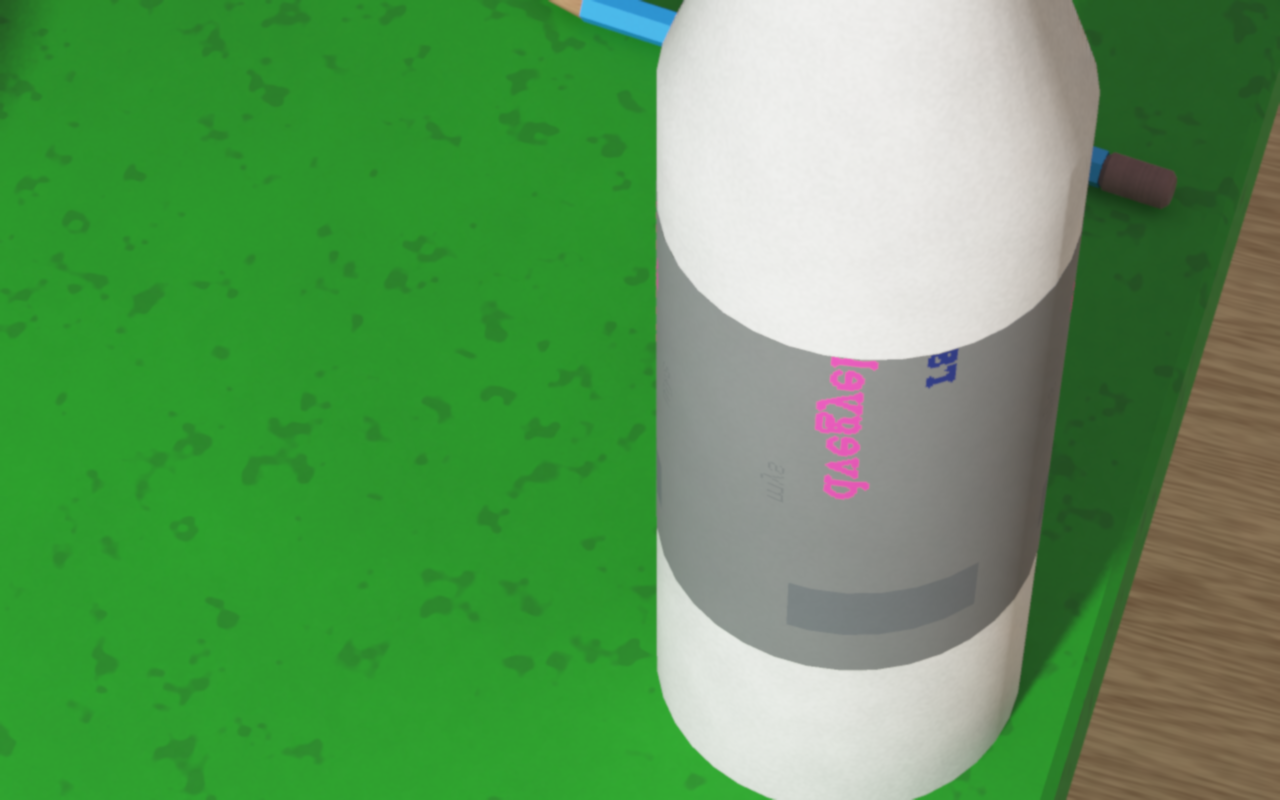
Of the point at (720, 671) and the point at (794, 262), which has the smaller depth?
point at (794, 262)

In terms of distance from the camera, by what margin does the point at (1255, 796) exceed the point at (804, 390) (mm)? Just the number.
819

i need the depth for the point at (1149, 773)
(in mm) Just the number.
1336

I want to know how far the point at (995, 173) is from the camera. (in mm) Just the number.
483

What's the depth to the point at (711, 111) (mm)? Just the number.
488

